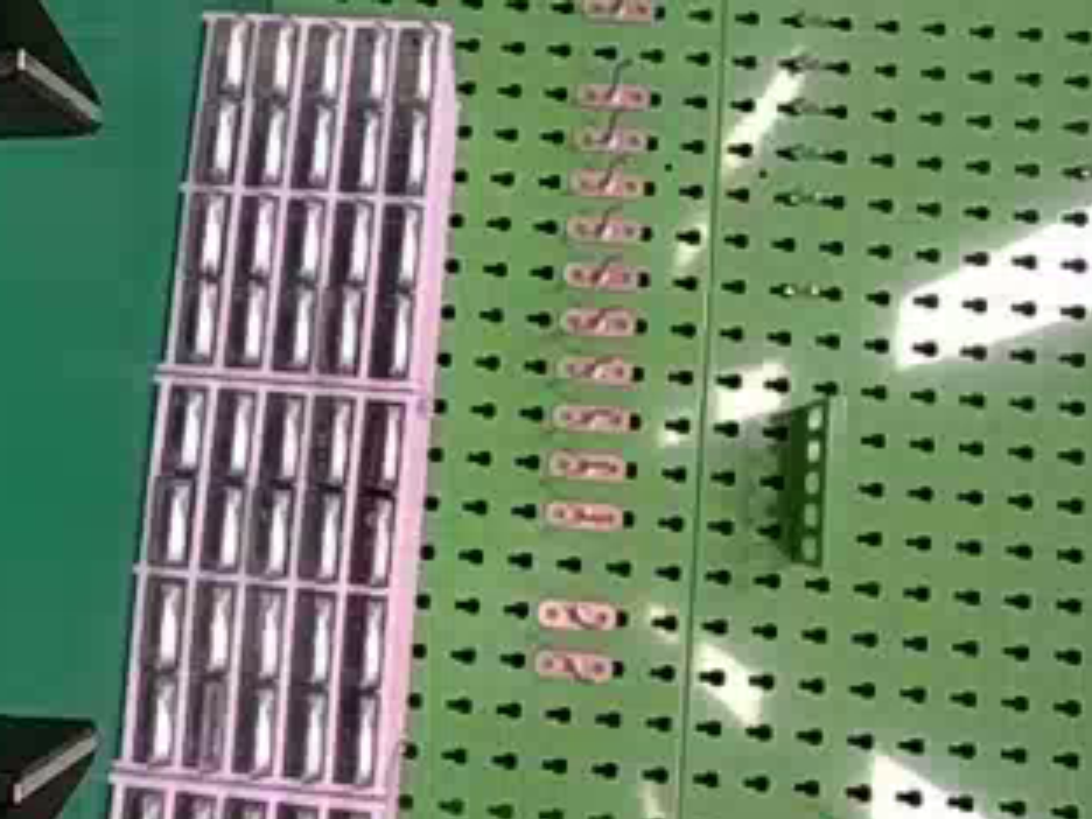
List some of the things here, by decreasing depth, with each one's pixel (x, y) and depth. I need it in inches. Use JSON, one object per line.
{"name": "pink plastic clip", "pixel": [593, 96], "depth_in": 31.8}
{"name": "pink plastic clip", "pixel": [600, 138], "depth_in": 31.7}
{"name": "pink plastic clip", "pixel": [586, 183], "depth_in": 31.5}
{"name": "pink plastic clip", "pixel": [607, 229], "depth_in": 31.3}
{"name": "pink plastic clip", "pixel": [614, 274], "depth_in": 31.1}
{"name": "pink plastic clip", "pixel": [614, 323], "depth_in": 30.9}
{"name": "pink plastic clip", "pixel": [614, 372], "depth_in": 30.7}
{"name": "pink plastic clip", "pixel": [568, 418], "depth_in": 30.6}
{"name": "pink plastic clip", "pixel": [600, 467], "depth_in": 30.4}
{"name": "pink plastic clip", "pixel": [575, 516], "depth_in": 30.2}
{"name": "pink plastic clip", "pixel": [554, 614], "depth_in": 29.8}
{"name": "pink plastic clip", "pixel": [579, 666], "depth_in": 29.6}
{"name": "silver metal fuse", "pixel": [243, 407], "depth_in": 25.0}
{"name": "silver metal fuse", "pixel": [341, 414], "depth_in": 24.6}
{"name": "silver metal fuse", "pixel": [232, 505], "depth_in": 24.6}
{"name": "silver metal fuse", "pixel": [330, 533], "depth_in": 24.3}
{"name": "silver metal fuse", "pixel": [271, 607], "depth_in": 24.2}
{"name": "silver metal fuse", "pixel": [372, 663], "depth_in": 24.0}
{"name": "silver metal fuse", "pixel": [267, 698], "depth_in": 24.0}

